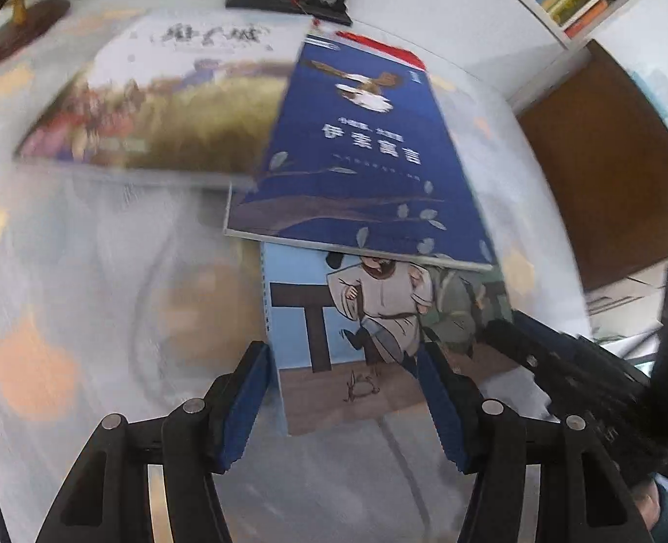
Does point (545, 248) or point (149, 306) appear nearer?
point (149, 306)

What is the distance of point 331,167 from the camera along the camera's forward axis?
0.158 meters

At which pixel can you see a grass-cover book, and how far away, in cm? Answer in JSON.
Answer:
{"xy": [161, 106], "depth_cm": 14.3}

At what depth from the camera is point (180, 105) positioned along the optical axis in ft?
0.480

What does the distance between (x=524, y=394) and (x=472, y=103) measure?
0.352m

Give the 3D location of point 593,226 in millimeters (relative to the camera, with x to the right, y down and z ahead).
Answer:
(387, -67, 319)

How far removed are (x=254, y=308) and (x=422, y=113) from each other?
203mm

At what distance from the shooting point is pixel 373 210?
0.514ft

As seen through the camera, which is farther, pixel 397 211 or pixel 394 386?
pixel 397 211

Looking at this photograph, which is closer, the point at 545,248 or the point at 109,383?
the point at 109,383

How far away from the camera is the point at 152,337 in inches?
4.32

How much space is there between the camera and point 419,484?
13.2 cm

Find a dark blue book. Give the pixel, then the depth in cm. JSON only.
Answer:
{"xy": [361, 164], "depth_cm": 16.6}

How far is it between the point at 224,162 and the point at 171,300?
74 mm

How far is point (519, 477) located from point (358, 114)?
210 millimetres

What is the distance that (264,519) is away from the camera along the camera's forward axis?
3.92 inches

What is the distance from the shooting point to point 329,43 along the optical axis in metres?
0.221

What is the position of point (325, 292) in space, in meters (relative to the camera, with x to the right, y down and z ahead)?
(-0.004, 0.009, 0.135)

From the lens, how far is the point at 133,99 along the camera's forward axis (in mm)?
136

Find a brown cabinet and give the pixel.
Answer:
(605, 164)
